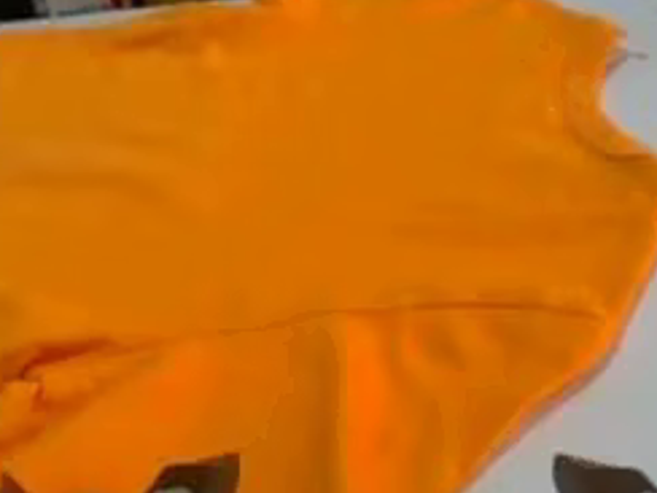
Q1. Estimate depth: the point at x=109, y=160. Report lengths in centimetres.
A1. 46.3 centimetres, roughly.

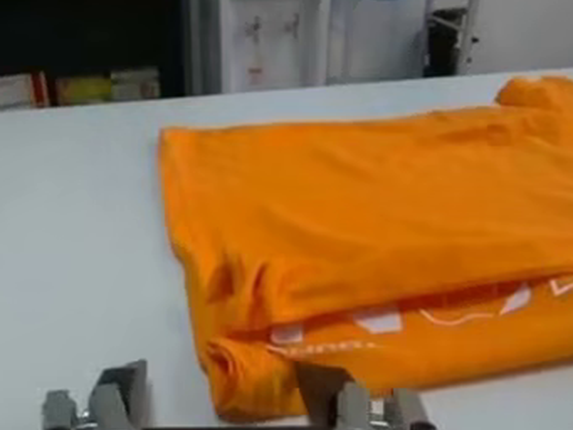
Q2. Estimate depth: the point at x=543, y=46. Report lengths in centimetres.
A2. 213.7 centimetres, roughly.

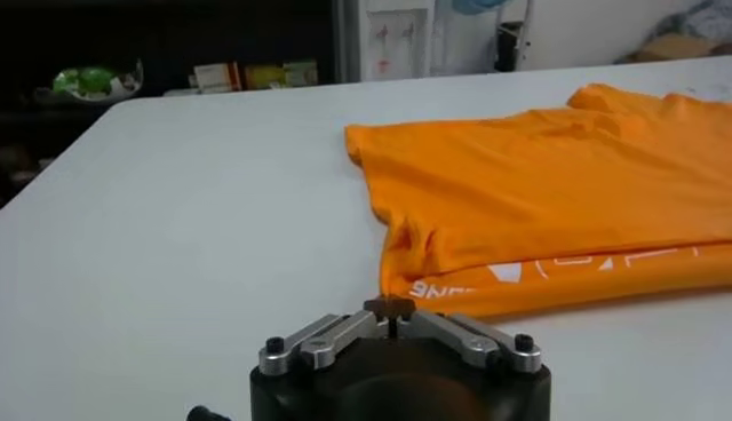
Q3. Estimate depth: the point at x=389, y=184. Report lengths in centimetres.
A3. 35.8 centimetres, roughly.

